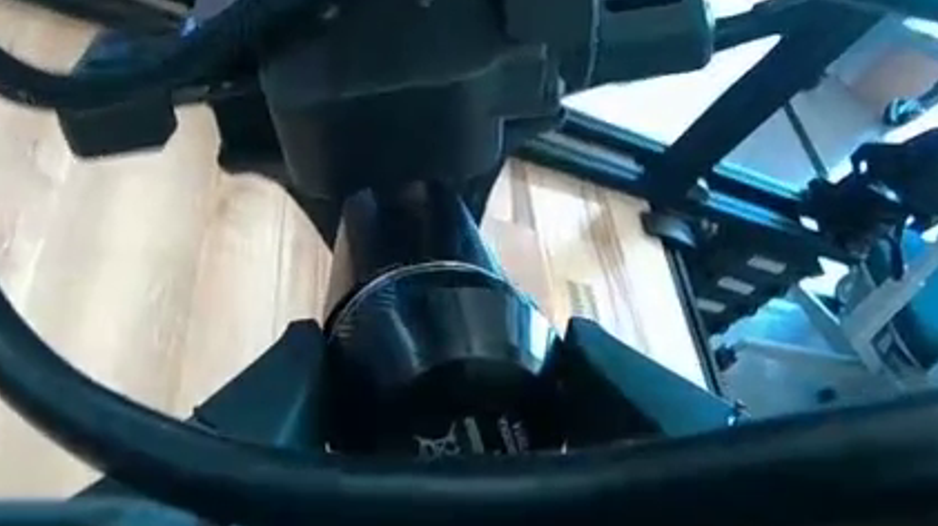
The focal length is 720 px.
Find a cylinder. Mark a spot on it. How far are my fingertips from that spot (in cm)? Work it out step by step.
Where the fingertips would meet: at (449, 361), depth ≈ 11.0 cm
Cylinder: at (444, 339), depth ≈ 9.3 cm
Ahead = object depth − fingertip depth = 9.3 − 11.0 = -1.7 cm
Right of the fingertips ≈ -0.2 cm
Down from the fingertips ≈ -0.6 cm
Straight-line distance = √(ahead² + right² + down²) = √((-1.7)² + (-0.2)² + (-0.6)²) = 1.8 cm
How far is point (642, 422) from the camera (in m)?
0.078
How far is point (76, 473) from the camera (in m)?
0.347
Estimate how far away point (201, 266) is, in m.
0.446
